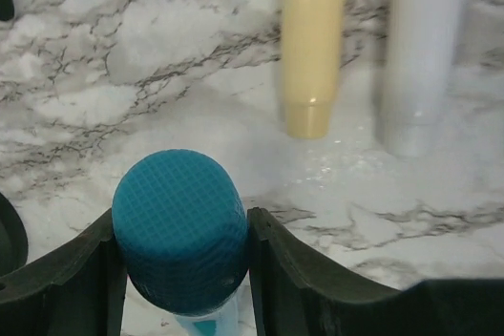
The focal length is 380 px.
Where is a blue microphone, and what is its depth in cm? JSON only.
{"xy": [178, 216], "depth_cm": 10.9}
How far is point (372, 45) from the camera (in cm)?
21.7
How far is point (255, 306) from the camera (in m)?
0.12
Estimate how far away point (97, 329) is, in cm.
9.3
